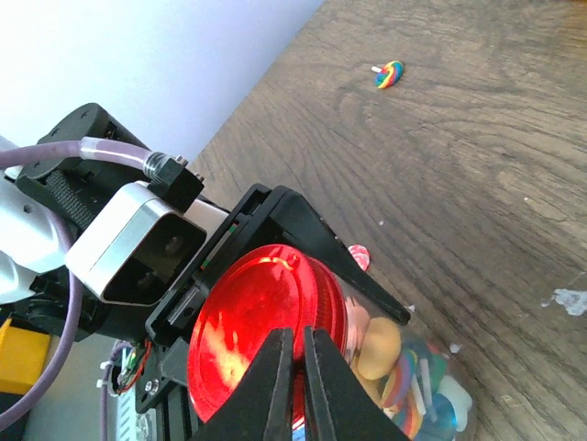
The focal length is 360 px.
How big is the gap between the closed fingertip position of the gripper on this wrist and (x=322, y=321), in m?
0.01

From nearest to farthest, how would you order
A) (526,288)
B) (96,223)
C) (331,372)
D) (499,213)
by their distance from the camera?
(331,372) < (96,223) < (526,288) < (499,213)

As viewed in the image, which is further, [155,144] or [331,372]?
[155,144]

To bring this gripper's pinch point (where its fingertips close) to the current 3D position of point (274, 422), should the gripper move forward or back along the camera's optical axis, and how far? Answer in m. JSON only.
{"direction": "back", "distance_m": 0.037}

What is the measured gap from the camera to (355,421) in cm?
5.4

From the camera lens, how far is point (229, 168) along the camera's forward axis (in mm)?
481

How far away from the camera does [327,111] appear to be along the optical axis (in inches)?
14.88

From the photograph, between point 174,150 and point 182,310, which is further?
point 174,150

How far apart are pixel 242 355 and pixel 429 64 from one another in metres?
0.29

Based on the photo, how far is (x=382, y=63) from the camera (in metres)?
0.35

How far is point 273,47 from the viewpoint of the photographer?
590mm

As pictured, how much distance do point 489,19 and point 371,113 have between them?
0.369ft

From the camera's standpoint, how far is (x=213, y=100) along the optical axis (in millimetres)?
607

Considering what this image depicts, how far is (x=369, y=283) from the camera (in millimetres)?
164

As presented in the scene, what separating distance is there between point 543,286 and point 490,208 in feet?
0.18

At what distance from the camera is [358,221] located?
0.28m

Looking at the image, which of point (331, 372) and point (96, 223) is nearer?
point (331, 372)

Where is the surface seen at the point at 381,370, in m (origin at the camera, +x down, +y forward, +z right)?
(0.052, 0.123, 0.031)

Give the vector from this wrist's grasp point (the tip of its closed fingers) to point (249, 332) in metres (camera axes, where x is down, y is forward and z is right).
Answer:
(0.004, 0.028, -0.016)

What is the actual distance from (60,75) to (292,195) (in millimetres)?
512

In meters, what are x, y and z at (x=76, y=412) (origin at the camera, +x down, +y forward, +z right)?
(0.252, 0.464, -0.282)

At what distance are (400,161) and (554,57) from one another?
11.3 cm

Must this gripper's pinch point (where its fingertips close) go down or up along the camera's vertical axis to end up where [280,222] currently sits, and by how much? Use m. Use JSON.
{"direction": "up", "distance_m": 0.033}

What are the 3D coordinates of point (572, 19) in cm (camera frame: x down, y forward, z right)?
(-12.8, 22.8, 18.0)

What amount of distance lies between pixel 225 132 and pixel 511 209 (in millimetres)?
435

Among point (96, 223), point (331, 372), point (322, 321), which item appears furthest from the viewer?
point (96, 223)

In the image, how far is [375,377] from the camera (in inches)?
4.75
